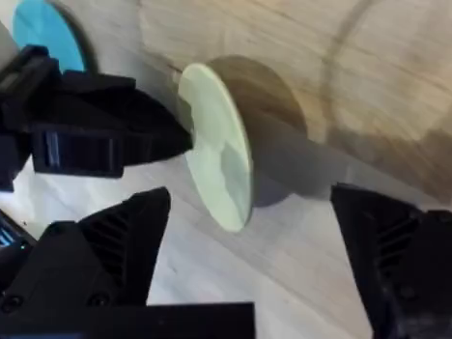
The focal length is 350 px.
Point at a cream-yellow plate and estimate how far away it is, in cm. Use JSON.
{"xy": [219, 160], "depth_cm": 24.5}
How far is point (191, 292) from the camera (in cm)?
37.3
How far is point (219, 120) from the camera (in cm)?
22.3
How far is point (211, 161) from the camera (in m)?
0.259
